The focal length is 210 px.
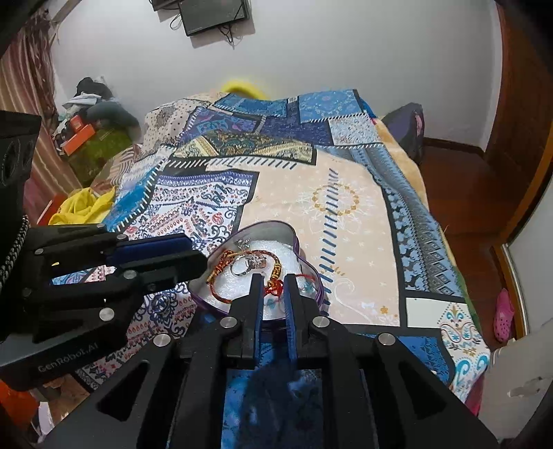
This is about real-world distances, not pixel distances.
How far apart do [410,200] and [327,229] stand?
0.140 meters

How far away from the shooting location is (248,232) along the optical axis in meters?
0.194

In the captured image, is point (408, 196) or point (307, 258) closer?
point (307, 258)

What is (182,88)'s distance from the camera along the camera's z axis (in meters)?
1.171

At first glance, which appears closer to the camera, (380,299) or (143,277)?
(143,277)

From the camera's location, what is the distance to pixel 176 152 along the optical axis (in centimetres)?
33.0

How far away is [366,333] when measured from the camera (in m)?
0.128

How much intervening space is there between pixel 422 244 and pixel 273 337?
6.80 inches

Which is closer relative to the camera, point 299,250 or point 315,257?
point 299,250

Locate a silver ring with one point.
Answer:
(251,264)

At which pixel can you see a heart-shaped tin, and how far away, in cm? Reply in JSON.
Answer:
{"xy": [276, 232], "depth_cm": 19.0}

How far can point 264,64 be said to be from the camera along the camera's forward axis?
1.034 m

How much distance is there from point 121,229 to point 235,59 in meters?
1.303

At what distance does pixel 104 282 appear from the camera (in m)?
0.074

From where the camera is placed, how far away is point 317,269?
180 mm

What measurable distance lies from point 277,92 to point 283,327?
141.4 cm

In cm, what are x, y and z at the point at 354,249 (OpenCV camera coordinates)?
(7.8, 1.9, 18.5)

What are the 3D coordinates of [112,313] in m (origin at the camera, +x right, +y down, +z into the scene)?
(-0.062, 0.033, 0.062)

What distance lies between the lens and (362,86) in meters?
1.046
